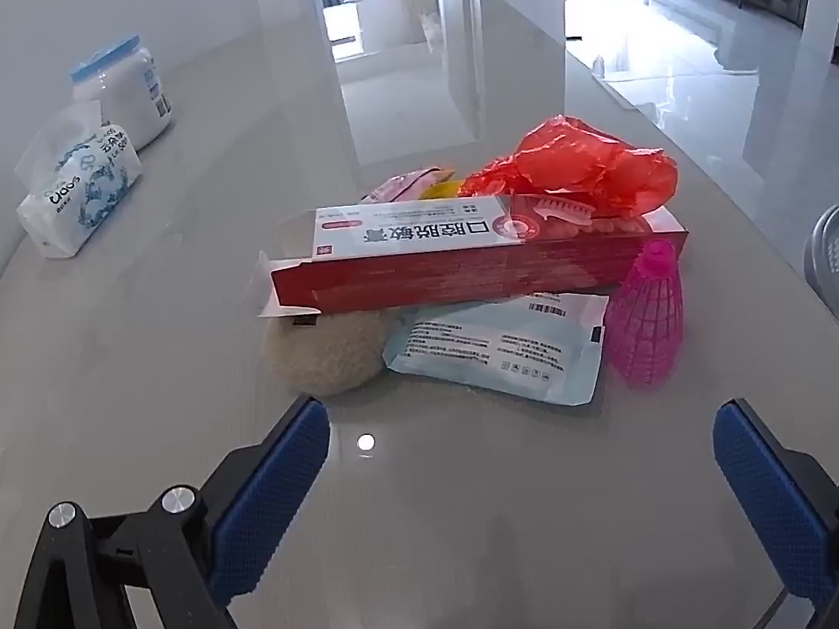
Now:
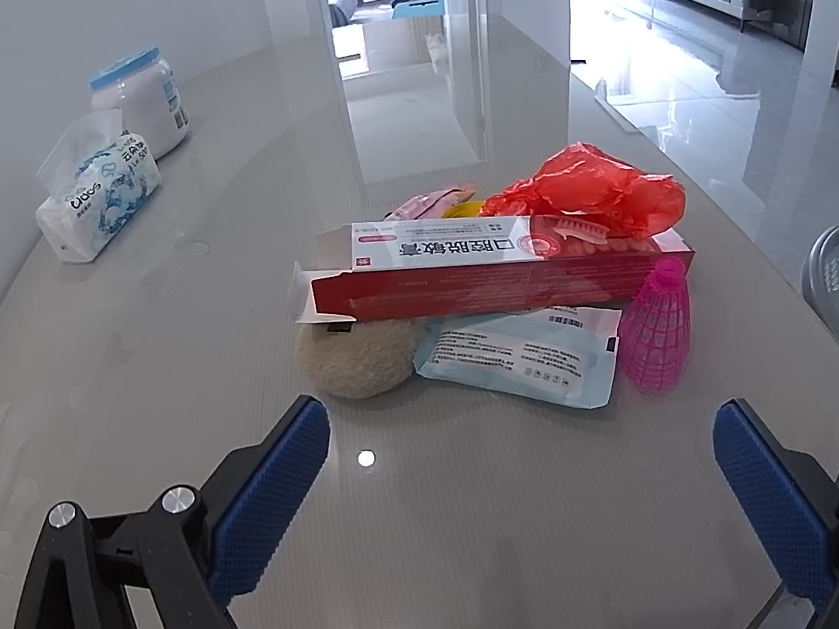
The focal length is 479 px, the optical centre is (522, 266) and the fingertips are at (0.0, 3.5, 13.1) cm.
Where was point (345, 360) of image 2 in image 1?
[310, 356]
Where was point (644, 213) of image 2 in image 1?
[632, 190]
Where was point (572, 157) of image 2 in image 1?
[552, 131]
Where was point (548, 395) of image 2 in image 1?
[527, 391]
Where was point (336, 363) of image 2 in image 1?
[300, 359]
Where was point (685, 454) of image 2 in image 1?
[679, 447]
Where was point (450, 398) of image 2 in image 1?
[425, 394]
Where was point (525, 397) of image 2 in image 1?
[504, 392]
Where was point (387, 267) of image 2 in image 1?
[350, 255]
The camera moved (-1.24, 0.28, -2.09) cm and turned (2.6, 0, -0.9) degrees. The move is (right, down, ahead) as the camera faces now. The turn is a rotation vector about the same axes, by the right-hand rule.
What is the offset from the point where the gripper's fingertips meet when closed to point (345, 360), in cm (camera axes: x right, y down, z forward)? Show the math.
Match in image 1: (310, 356)
Lens distortion: too large to triangulate
Estimated depth ≈ 24.0 cm
Right of the camera ≈ -9.5 cm
Down from the camera ≈ 5.0 cm
Offset = (right, down, depth) - fingertips = (-9.5, 5.0, 24.0) - (0.0, 3.5, 13.1) = (-9.5, 1.5, 10.9) cm
Would closing now pinch that exact spot? no
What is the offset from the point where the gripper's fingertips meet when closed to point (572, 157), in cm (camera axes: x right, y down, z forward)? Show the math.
Match in image 1: (552, 131)
Lens distortion: small
Corrected for the turn = (552, 131) rotated by (-2.6, 0, 0.9) degrees = (554, 155)
Shift in x = 554 - 572 = -18 px
Pixels from centre = 554 - 522 = 32 px
Depth = (focal length × move right - pixels from centre × move ahead) / shift = (479 × (-1.24) - 32 × (-2.09)) / (-18) = (-593.96 - (-66.88)) / (-18) = -527.08 / (-18) = 29.3 cm
Right of the camera = (x - centre x) × depth / focal length = (572 - 522) × 29.3 / 479 = 3.1 cm
Down from the camera = (y - centre y) × depth / focal length = (157 - 266) × 29.3 / 479 = -6.7 cm
Offset = (right, down, depth) - fingertips = (3.1, -6.7, 29.3) - (0.0, 3.5, 13.1) = (3.1, -10.2, 16.2) cm
Would closing now pinch that exact spot? no
